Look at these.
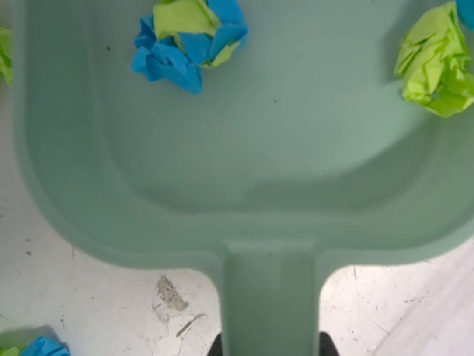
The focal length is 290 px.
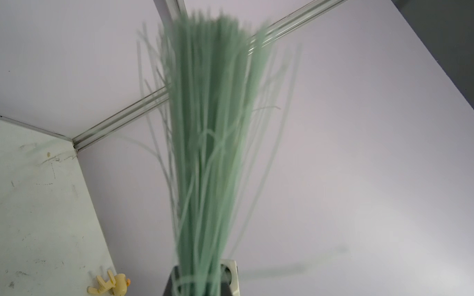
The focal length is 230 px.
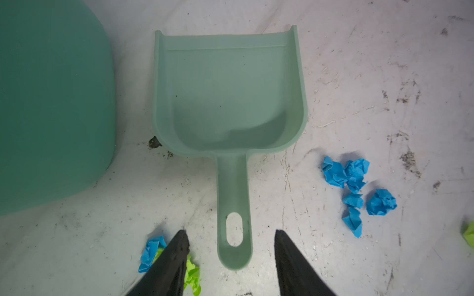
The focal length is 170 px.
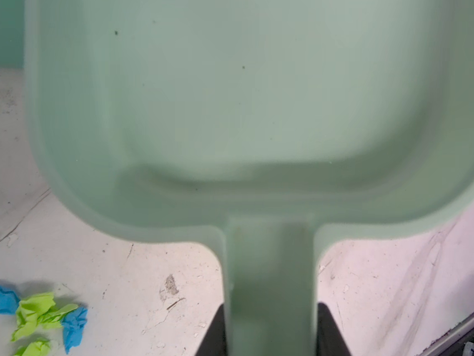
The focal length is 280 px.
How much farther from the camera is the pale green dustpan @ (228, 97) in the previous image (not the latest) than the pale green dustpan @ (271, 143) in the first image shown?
73 millimeters
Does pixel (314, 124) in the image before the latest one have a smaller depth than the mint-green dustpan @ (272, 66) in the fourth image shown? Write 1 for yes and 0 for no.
0
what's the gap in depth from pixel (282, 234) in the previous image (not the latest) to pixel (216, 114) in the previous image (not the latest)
approximately 88 millimeters
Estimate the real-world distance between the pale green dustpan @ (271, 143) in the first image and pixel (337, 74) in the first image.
approximately 32 millimeters
